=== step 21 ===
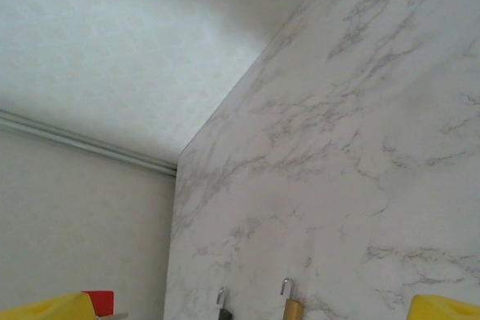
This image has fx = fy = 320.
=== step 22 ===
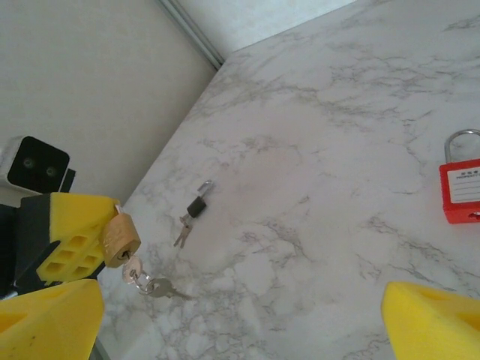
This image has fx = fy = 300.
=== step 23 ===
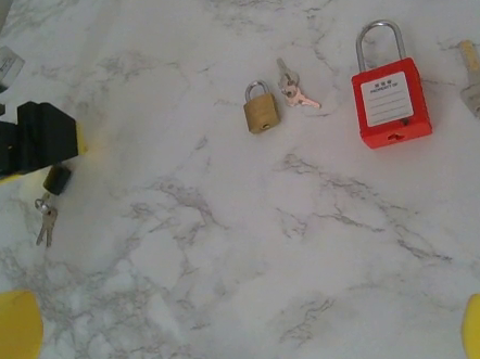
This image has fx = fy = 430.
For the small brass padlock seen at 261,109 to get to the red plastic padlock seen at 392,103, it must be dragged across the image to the right.
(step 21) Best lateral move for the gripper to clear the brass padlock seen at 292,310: left.
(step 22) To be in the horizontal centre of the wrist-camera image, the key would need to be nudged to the right.
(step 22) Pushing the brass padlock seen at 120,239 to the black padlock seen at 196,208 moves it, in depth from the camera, farther
